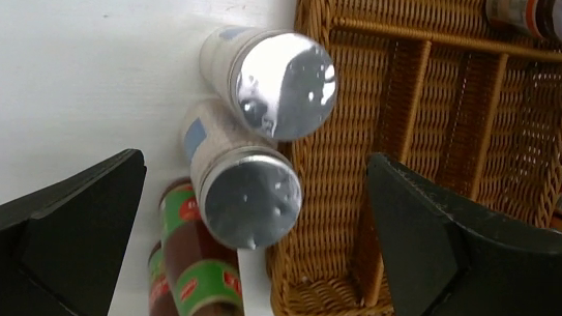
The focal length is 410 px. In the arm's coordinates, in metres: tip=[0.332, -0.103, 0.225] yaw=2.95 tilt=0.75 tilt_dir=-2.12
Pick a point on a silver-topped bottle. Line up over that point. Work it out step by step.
Silver-topped bottle: pixel (273, 76)
Going straight down, the gripper lands at: (186, 90)
Gap right in the image ≈ 0.029 m
Gap up in the image ≈ 0.025 m
Image right, in the arm's axes = (cos(yaw), sin(yaw)) = (cos(2.95), sin(2.95)) = (-0.982, 0.190)
Image up, in the arm's axes = (-sin(yaw), cos(yaw)) = (-0.190, -0.982)
Move = gap right · image right + gap up · image up = 0.029 · (-0.982, 0.190) + 0.025 · (-0.190, -0.982) = (-0.033, -0.019) m
Goal = tip + move = (0.332, -0.103) + (-0.033, -0.019) = (0.299, -0.122) m
Length of the move = √((-0.033)² + (-0.019)²) = 0.038 m
Lined up already (within 0.02 m)? 0.038 ≥ 0.02, so no
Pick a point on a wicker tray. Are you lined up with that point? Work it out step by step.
Wicker tray: pixel (474, 104)
Going straight down, the gripper lands at: (186, 90)
Gap right in the image ≈ 0.271 m
Gap up in the image ≈ -0.018 m
Image right, in the arm's axes = (cos(yaw), sin(yaw)) = (cos(2.95), sin(2.95)) = (-0.982, 0.190)
Image up, in the arm's axes = (-sin(yaw), cos(yaw)) = (-0.190, -0.982)
Move = gap right · image right + gap up · image up = 0.271 · (-0.982, 0.190) + (-0.018) · (-0.190, -0.982) = (-0.263, 0.069) m
Goal = tip + move = (0.332, -0.103) + (-0.263, 0.069) = (0.069, -0.034) m
Length of the move = √((-0.263)² + 0.069²) = 0.272 m
Lined up (within 0.02 m)? 0.272 ≥ 0.02, so no
